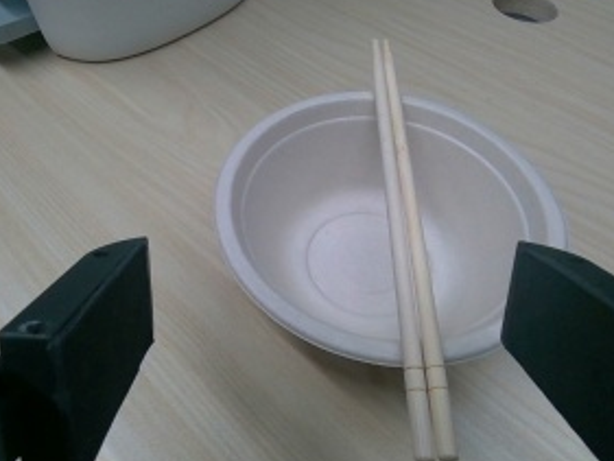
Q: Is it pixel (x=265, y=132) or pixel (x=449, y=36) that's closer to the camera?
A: Pixel (x=265, y=132).
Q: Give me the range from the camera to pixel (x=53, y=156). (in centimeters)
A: 24.7 centimeters.
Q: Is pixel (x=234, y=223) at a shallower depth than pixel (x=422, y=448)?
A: No.
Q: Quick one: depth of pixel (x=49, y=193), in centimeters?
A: 23.1 centimeters.
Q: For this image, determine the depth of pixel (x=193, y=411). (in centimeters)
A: 17.2 centimeters.
